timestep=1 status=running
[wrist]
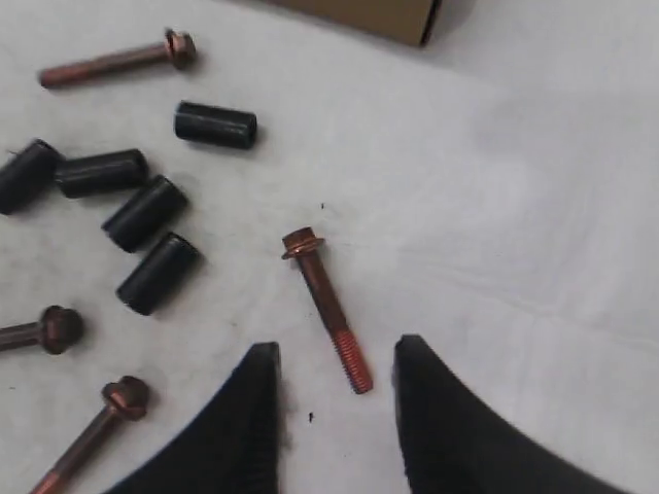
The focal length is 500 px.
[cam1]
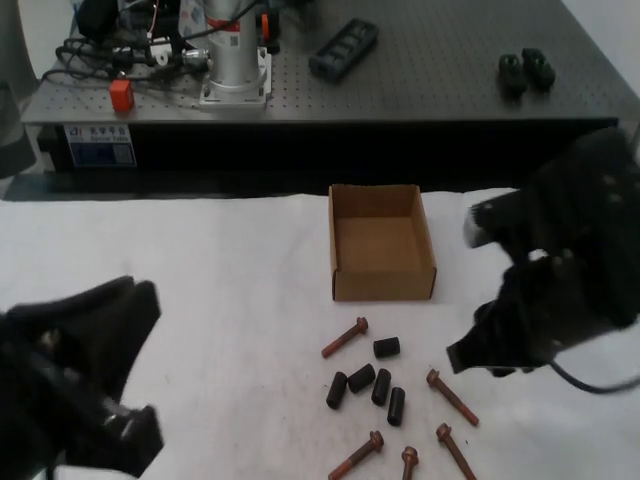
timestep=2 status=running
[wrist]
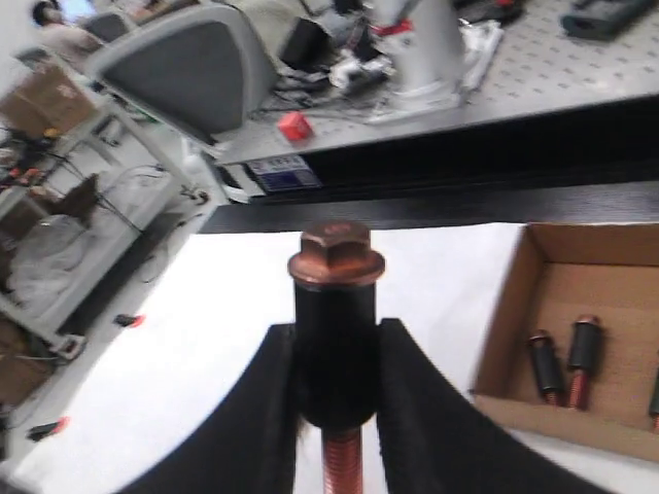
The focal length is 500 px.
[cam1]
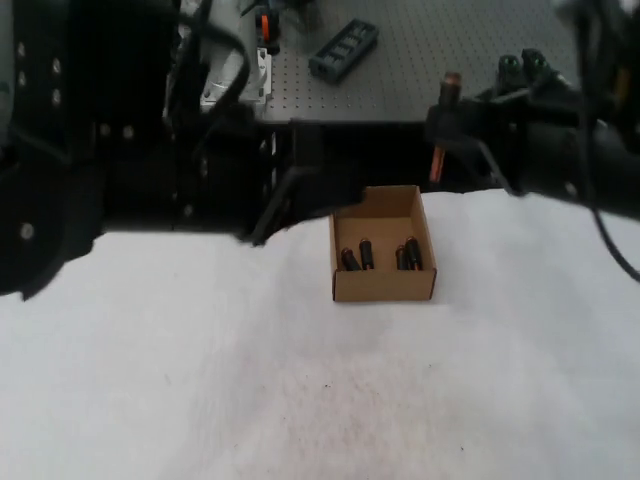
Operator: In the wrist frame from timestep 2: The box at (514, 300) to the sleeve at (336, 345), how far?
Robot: Roughly 0.331 m.
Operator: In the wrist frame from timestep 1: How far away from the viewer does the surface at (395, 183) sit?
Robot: Roughly 0.206 m.
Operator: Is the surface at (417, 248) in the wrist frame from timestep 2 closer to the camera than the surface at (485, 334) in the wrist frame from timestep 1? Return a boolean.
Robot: False
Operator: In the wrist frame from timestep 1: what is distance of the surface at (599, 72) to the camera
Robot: Roughly 0.211 m.
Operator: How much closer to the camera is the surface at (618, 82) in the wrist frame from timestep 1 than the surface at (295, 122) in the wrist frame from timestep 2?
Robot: 0.540 m.
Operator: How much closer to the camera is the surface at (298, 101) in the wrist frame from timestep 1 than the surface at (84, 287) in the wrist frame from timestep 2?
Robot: 2.356 m.
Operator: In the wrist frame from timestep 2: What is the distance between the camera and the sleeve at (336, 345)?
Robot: Roughly 0.099 m.
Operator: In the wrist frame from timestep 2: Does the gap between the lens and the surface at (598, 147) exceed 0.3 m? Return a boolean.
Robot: True
